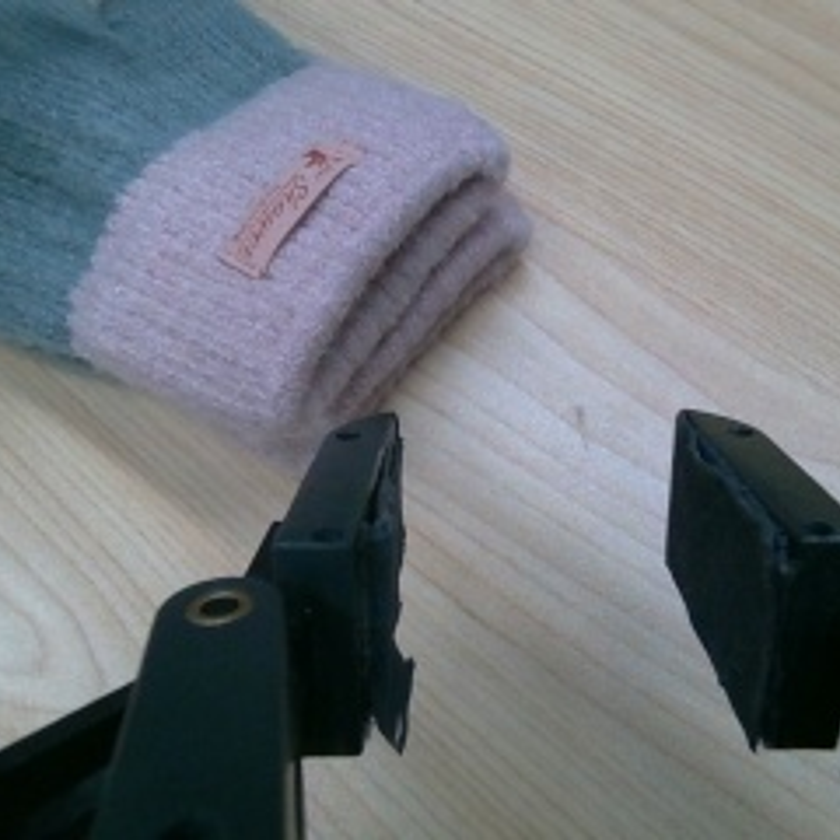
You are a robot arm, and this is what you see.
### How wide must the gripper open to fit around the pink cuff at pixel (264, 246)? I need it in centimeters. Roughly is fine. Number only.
8

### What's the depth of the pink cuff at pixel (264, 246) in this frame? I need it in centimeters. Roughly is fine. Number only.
13

